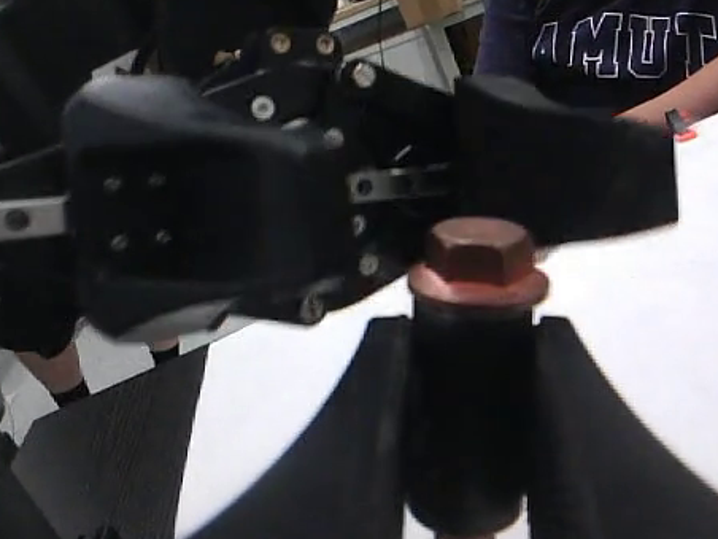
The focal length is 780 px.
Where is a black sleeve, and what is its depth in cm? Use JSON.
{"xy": [507, 31], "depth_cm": 108.7}
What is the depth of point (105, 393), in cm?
65.5
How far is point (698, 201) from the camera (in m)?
0.60
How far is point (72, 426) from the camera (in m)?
0.62
